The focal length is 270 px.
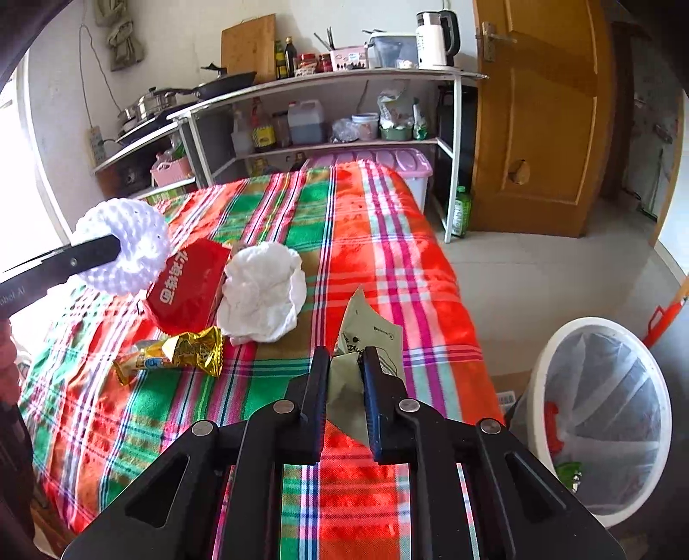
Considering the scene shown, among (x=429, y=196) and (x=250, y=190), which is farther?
(x=429, y=196)

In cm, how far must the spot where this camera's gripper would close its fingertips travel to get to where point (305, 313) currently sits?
8.7

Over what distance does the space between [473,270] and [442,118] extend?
0.72 meters

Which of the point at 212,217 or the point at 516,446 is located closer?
the point at 516,446

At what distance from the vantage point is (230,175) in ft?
3.76

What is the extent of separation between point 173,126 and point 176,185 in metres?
0.28

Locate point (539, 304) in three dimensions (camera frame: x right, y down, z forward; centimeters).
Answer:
(75.3, 5.9, 81.2)

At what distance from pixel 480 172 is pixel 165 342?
120.1 cm

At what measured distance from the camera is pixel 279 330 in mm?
187

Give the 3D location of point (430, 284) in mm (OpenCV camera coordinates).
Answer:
(74, -5, 217)

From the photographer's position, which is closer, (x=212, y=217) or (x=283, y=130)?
(x=212, y=217)

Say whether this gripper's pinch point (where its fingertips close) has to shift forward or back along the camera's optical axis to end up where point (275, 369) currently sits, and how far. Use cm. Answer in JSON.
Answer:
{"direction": "forward", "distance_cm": 4.7}

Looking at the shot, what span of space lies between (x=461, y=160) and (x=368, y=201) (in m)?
0.96

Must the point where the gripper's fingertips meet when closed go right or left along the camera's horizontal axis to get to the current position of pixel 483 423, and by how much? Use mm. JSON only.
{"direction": "right", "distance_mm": 43}

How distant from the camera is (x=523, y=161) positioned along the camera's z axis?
86.4cm

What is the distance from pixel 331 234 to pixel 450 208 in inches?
35.43

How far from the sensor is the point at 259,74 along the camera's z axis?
89.7 cm

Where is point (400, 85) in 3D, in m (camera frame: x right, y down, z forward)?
(0.237, -0.840, 0.833)

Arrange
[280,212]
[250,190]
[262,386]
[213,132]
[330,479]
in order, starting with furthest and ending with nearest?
[213,132] → [250,190] → [280,212] → [262,386] → [330,479]

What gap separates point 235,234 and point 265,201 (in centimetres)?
9.1

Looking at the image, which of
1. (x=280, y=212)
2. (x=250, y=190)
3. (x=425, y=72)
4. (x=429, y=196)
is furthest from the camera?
(x=429, y=196)

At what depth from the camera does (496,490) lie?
0.04 meters

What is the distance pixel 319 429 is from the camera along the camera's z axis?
0.07 metres

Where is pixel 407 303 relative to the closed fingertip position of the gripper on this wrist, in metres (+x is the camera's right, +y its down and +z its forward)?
(0.049, -0.025, 0.074)

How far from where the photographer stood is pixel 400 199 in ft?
1.08

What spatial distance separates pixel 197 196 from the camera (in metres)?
0.45

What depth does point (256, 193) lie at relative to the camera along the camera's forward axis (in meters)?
0.40
